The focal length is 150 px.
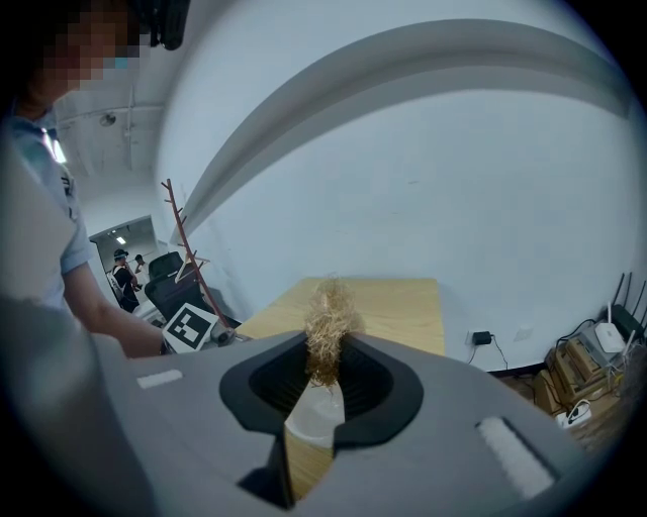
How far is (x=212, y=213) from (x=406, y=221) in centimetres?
134.9

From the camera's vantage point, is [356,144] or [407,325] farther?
[356,144]

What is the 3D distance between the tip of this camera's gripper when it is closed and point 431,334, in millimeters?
313

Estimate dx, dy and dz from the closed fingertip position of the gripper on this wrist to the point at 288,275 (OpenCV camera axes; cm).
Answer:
(-20.4, 5.4, 75.2)

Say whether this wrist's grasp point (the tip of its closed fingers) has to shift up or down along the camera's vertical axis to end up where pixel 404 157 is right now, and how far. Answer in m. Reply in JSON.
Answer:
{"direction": "up", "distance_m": 0.364}

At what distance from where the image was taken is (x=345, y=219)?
0.57 metres

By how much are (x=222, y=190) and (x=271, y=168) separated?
51.2 centimetres

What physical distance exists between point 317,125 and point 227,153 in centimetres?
48.8

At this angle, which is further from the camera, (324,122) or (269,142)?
(269,142)

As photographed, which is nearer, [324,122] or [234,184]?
[324,122]

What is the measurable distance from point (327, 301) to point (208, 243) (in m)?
1.69

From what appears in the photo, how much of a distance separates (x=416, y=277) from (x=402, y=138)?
47.5cm

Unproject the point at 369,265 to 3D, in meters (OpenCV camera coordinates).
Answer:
(0.176, 0.034, 0.597)

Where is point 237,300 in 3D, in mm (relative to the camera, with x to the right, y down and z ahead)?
(-935, 465, 1454)

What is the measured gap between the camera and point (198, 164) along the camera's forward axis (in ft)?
2.23

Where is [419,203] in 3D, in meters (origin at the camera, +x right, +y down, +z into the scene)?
(0.300, -0.171, 0.431)

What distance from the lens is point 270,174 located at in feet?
2.15

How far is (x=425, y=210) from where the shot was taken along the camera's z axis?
1.409ft

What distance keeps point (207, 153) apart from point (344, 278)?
963 mm

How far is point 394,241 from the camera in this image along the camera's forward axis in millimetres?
516

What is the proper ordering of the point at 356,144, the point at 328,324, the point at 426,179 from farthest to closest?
the point at 356,144 > the point at 426,179 > the point at 328,324

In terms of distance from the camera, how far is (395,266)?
0.55 meters

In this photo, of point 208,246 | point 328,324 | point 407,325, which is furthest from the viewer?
point 208,246

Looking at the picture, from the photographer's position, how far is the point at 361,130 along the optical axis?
41.8 centimetres

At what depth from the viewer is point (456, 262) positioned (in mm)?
432

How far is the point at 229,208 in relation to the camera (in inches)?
35.87

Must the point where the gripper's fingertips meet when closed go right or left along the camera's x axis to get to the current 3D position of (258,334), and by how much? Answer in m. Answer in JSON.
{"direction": "left", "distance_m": 0.209}
